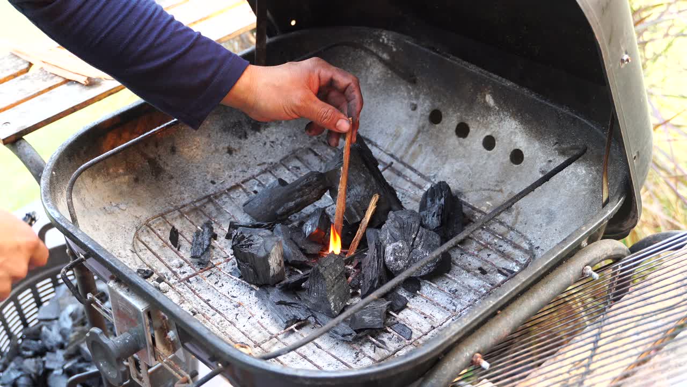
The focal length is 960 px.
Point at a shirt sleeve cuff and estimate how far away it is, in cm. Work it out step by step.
Position in the image: (216, 91)
Edges: (188, 124), (242, 58)
Apparent size = √((242 − 188)² + (124 − 58)²) = 85 px
Physical size ≈ 8.9 cm
Distance from the camera = focal length × physical size / apparent size = 960 × 8.9 / 85 = 100.5 cm
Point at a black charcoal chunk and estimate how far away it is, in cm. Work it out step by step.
Position in the image: (363, 185)
Edges: (342, 150), (381, 223)
Apparent size = √((381 − 342)² + (223 − 150)²) = 83 px
Physical size ≈ 9.5 cm
Distance from the camera = focal length × physical size / apparent size = 960 × 9.5 / 83 = 109.9 cm
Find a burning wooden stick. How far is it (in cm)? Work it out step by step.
Position in the image: (342, 186)
Edges: (336, 233), (349, 118)
Apparent size = √((349 − 336)² + (233 − 118)²) = 116 px
Physical size ≈ 12.8 cm
Distance from the camera = focal length × physical size / apparent size = 960 × 12.8 / 116 = 105.9 cm
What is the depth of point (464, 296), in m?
1.03
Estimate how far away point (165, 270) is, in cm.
106.2
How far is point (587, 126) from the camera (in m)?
1.09
